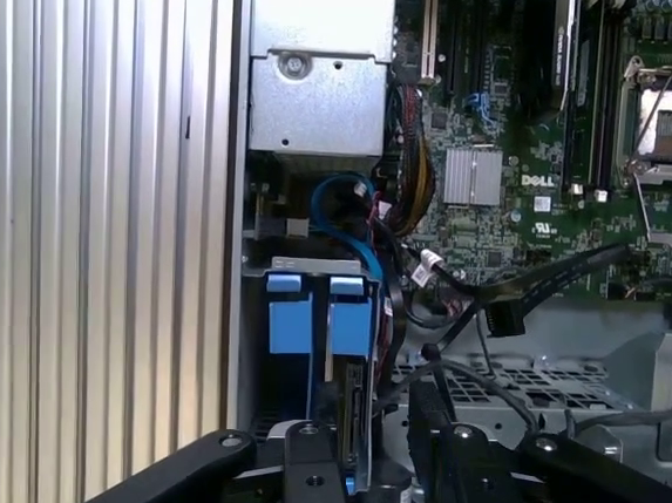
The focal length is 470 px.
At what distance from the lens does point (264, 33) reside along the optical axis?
21.0 cm

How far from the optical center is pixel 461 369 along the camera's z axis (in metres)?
0.337

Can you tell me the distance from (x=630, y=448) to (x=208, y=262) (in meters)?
0.331

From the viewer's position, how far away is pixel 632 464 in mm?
295

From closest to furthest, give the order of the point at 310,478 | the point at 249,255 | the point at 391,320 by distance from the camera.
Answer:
the point at 310,478, the point at 249,255, the point at 391,320

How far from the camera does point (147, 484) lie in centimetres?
8.9

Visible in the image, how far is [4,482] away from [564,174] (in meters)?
0.526

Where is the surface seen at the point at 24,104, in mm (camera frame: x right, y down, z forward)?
(-251, -118, 371)

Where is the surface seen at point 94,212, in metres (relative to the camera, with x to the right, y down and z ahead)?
(-0.197, -0.032, 0.377)

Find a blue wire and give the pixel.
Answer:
[317, 199]

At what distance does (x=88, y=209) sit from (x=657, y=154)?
0.457m

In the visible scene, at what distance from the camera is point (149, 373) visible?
0.386m

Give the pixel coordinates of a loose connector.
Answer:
[502,317]

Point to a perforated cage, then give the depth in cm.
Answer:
[523,380], 34.9 cm

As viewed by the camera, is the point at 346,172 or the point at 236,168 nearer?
the point at 236,168

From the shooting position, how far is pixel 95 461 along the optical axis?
38.8 centimetres

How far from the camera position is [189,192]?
38.1cm

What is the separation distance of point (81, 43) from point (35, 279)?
194 millimetres

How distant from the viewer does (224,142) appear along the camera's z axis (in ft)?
1.249

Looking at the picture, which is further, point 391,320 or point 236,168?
point 391,320
